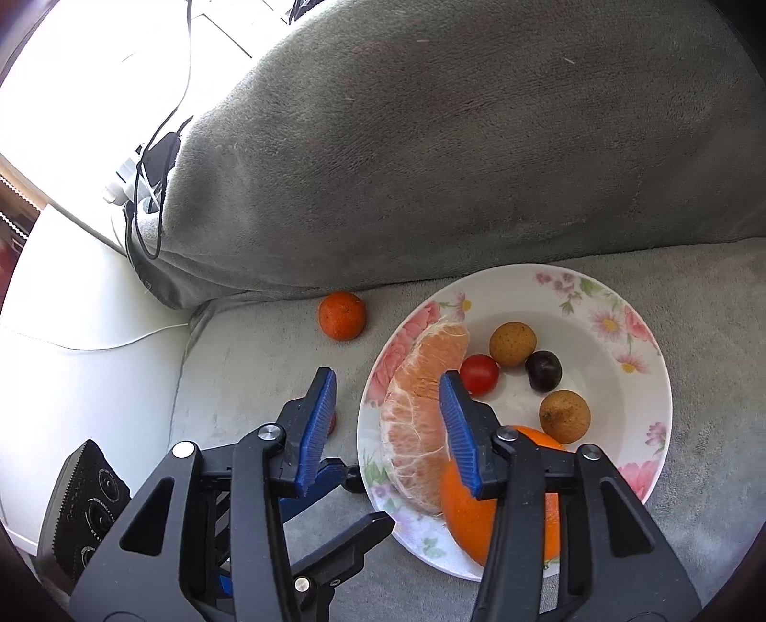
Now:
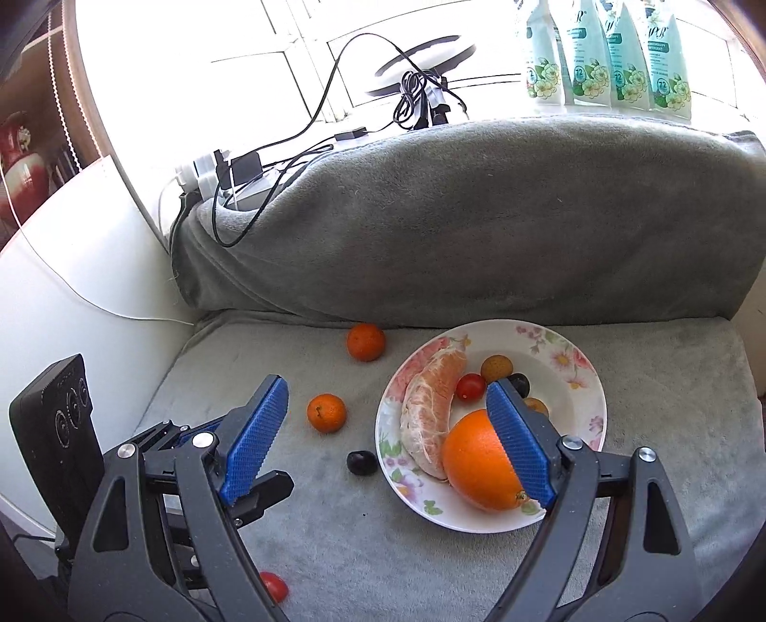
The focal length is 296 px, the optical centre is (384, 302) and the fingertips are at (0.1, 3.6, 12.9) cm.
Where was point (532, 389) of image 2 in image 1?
[565, 376]
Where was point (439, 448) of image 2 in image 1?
[428, 475]
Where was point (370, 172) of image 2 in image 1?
[241, 111]
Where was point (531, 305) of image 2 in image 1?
[553, 234]
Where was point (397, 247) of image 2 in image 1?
[324, 198]
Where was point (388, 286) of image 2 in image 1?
[343, 246]
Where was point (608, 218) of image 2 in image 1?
[657, 91]
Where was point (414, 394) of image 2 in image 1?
[385, 403]
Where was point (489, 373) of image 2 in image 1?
[501, 355]
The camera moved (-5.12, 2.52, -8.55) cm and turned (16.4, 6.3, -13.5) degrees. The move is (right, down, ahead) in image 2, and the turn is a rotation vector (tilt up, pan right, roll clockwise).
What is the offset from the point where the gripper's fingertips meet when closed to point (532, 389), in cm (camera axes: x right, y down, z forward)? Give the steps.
In image 1: (565, 376)
Lens distortion: large, but it has little effect on this depth
With the camera's turn undone = (565, 376) rotated by (-16.4, -6.3, 13.5) degrees = (511, 510)
Disparity in y = 510 - 389 = 121 px
Pixels from centre = 510 - 302 = 208 px
Depth = (focal length * move down - pixels from centre * move ahead) / disparity = (296 * 2.52 - 208 * (-8.55)) / 121 = (745.92 - (-1778.4)) / 121 = 2524.32 / 121 = 20.9 cm
Right of the camera ~ 11.8 cm
Down from the camera ~ 7.0 cm
From the fingertips = (right, down, depth) - fingertips = (11.8, 7.0, 20.9) - (0.1, 3.6, 12.9) = (11.7, 3.4, 8.0) cm
Would the fingertips close on that exact spot? no
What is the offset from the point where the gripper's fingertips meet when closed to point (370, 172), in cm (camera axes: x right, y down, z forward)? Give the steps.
In image 1: (241, 111)
Lens distortion: too large to triangulate
Depth by eye ~ 21.0 cm
Right of the camera ~ -1.1 cm
Down from the camera ~ -9.9 cm
From the fingertips = (right, down, depth) - fingertips = (-1.1, -9.9, 21.0) - (0.1, 3.6, 12.9) = (-1.2, -13.5, 8.1) cm
Would the fingertips close on that exact spot? no
